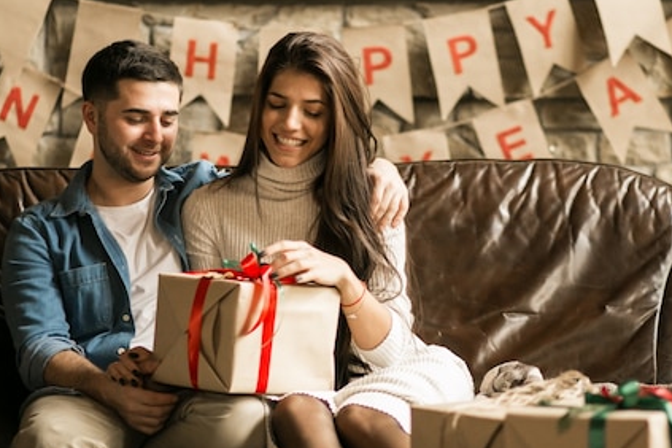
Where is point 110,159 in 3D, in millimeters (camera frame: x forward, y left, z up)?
(2745, 446, 127)

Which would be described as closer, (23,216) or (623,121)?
(23,216)

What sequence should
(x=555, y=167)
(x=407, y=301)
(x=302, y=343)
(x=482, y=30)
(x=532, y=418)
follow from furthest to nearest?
(x=482, y=30) > (x=555, y=167) > (x=407, y=301) > (x=302, y=343) > (x=532, y=418)

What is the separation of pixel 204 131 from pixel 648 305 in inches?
72.4

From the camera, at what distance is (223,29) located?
434cm

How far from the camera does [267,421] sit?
2389 mm

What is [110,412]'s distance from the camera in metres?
2.50

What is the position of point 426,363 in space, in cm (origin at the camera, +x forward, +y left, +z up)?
(261, -17, -26)

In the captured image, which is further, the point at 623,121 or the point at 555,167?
the point at 623,121

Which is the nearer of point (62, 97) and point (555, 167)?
point (555, 167)

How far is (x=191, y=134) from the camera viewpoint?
14.5ft

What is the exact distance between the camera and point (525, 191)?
3158 mm

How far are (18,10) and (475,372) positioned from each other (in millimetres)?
2108

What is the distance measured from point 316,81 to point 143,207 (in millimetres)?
445

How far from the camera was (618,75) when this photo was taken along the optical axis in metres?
4.40

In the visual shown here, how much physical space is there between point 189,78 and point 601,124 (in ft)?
4.32

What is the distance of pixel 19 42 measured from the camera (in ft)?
14.2

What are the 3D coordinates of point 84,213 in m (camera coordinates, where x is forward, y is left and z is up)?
(2.73, 0.49, 0.02)

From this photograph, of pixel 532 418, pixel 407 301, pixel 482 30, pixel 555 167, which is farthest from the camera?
pixel 482 30

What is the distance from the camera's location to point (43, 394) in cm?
257

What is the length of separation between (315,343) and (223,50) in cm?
224

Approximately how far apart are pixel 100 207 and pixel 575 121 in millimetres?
2128

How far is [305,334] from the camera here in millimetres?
2233
